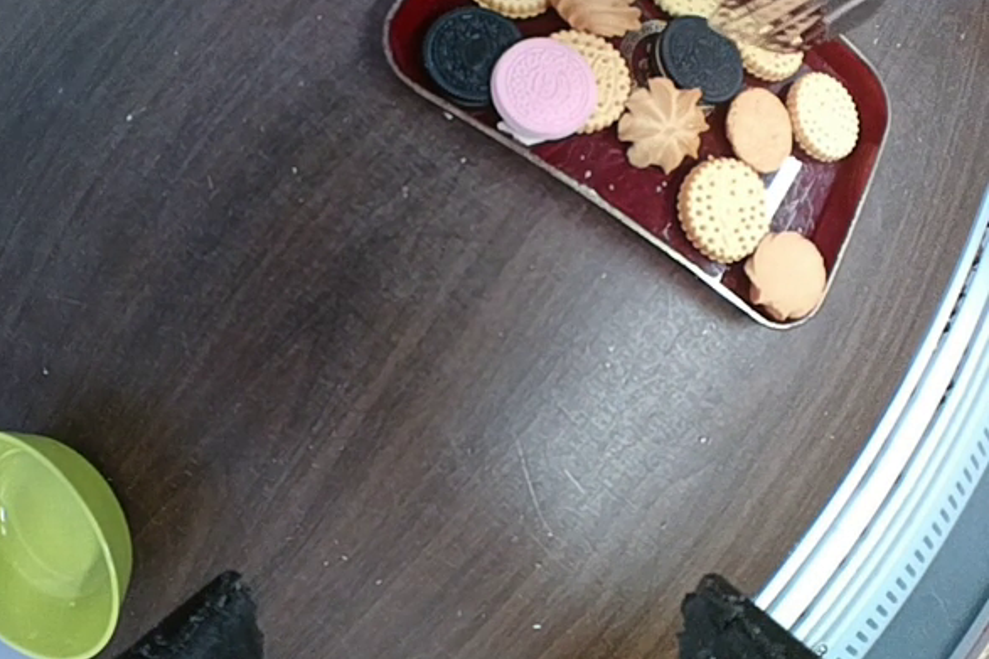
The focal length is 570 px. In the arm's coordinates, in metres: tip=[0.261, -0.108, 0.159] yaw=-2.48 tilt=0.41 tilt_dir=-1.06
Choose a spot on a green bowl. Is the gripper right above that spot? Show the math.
Green bowl: pixel (29, 525)
Spot straight below the gripper: (447, 435)
Error right in the image ≈ -0.214 m
Error up in the image ≈ -0.053 m
Image right, in the arm's axes = (cos(yaw), sin(yaw)) = (cos(-2.48), sin(-2.48)) = (-0.789, -0.614)
Image up, in the arm's axes = (-sin(yaw), cos(yaw)) = (0.614, -0.789)
Move = error right × image right + error up × image up = -0.214 × (-0.789, -0.614) + (-0.053) × (0.614, -0.789) = (0.136, 0.173) m
Target = tip + move = (0.261, -0.108) + (0.136, 0.173) = (0.397, 0.065) m
Length of the move = √(0.136² + 0.173²) = 0.220 m
Lined up (within 0.02 m)? 0.220 ≥ 0.02, so no
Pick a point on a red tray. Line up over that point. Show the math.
Red tray: pixel (823, 204)
Spot straight below the gripper: (447, 435)
Error right in the image ≈ 0.195 m
Error up in the image ≈ 0.110 m
Image right, in the arm's axes = (cos(yaw), sin(yaw)) = (cos(-2.48), sin(-2.48)) = (-0.789, -0.614)
Image up, in the arm's axes = (-sin(yaw), cos(yaw)) = (0.614, -0.789)
Move = error right × image right + error up × image up = 0.195 × (-0.789, -0.614) + 0.110 × (0.614, -0.789) = (-0.086, -0.207) m
Target = tip + move = (0.261, -0.108) + (-0.086, -0.207) = (0.175, -0.315) m
Length of the move = √((-0.086)² + (-0.207)²) = 0.224 m
Already lined up (within 0.02 m)? 0.224 ≥ 0.02, so no
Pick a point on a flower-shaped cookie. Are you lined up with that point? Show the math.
Flower-shaped cookie: pixel (664, 123)
Spot straight below the gripper: (447, 435)
Error right in the image ≈ 0.095 m
Error up in the image ≈ 0.137 m
Image right, in the arm's axes = (cos(yaw), sin(yaw)) = (cos(-2.48), sin(-2.48)) = (-0.789, -0.614)
Image up, in the arm's axes = (-sin(yaw), cos(yaw)) = (0.614, -0.789)
Move = error right × image right + error up × image up = 0.095 × (-0.789, -0.614) + 0.137 × (0.614, -0.789) = (0.009, -0.166) m
Target = tip + move = (0.261, -0.108) + (0.009, -0.166) = (0.270, -0.274) m
Length of the move = √(0.009² + (-0.166)²) = 0.166 m
Lined up (within 0.02 m)? 0.166 ≥ 0.02, so no
